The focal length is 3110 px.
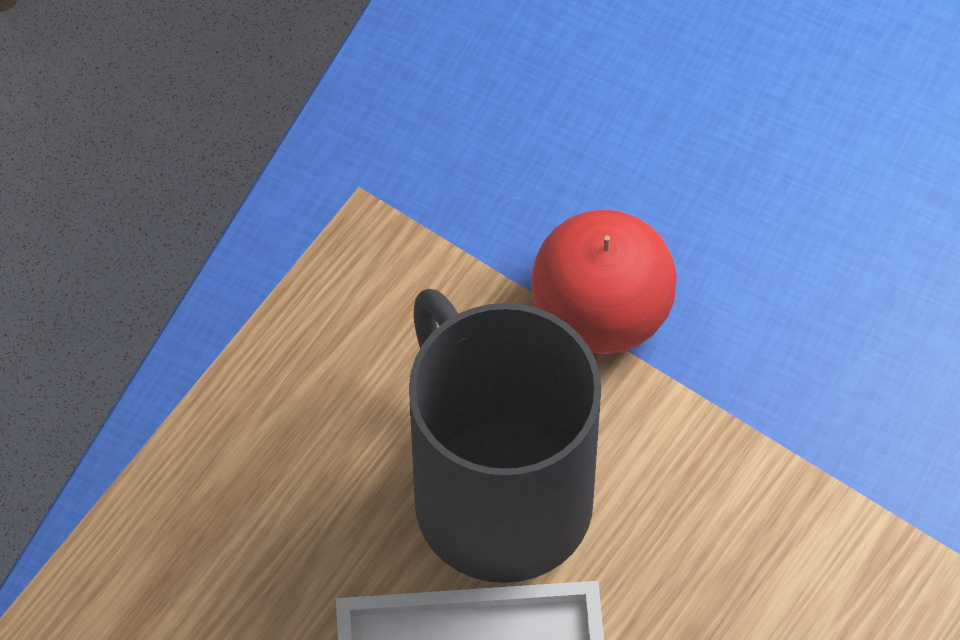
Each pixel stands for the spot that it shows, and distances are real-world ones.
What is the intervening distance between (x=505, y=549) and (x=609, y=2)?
320mm

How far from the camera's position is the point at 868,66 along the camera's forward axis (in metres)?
1.531

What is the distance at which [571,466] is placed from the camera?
132.0 centimetres

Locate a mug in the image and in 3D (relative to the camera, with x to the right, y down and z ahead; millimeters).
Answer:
(503, 418), at (11, 45, 1432)

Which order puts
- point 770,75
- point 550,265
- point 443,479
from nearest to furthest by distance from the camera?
1. point 443,479
2. point 550,265
3. point 770,75

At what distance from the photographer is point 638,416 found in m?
1.441

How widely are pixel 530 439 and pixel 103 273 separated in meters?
1.003

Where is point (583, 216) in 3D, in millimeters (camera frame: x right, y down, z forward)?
(48, -48, 1429)

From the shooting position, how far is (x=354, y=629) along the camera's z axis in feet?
4.556

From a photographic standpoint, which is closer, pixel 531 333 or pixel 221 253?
pixel 531 333

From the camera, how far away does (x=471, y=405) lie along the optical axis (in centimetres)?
141.3

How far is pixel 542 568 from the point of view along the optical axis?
1.397 metres

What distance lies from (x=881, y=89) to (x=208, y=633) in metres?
0.428

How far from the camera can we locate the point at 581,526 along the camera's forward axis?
1.394 m

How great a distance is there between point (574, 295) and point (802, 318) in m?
0.122

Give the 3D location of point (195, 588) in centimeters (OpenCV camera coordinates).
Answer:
(-12.8, 12.1, 140.1)

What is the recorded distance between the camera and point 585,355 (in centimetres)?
132.7

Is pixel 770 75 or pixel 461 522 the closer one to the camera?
pixel 461 522
